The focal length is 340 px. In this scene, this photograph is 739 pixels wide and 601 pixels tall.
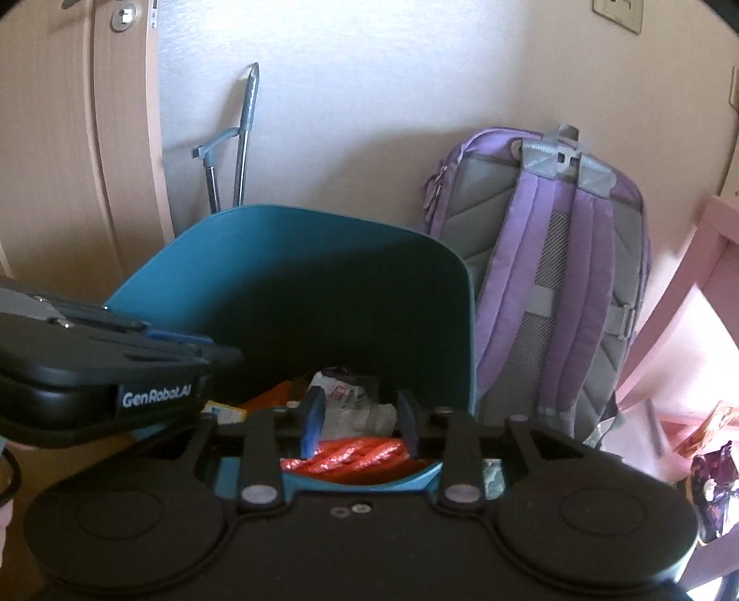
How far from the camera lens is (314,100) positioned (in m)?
0.46

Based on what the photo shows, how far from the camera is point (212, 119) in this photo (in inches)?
19.84

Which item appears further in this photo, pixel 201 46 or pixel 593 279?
pixel 201 46

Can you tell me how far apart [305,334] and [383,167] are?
0.29 meters

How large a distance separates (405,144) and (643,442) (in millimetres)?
782

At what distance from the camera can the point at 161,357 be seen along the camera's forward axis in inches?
3.60

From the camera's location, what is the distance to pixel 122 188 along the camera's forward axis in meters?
0.49

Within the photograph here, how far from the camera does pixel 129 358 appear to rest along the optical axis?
7.9 centimetres

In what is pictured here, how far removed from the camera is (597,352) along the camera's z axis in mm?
370

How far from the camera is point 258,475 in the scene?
0.206 ft

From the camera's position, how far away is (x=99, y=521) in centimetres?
3.9

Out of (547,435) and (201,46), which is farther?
(201,46)

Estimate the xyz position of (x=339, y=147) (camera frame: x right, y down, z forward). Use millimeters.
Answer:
(-34, -263, 498)

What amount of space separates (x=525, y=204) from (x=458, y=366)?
0.27 meters

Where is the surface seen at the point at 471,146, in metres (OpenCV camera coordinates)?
(0.141, -0.215, 0.389)

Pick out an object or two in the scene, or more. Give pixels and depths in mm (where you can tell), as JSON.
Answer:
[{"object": "purple backpack", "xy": [563, 277], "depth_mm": 372}, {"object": "red foam net", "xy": [347, 455]}]

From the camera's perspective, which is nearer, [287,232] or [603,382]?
[287,232]

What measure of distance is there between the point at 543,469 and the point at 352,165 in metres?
0.53
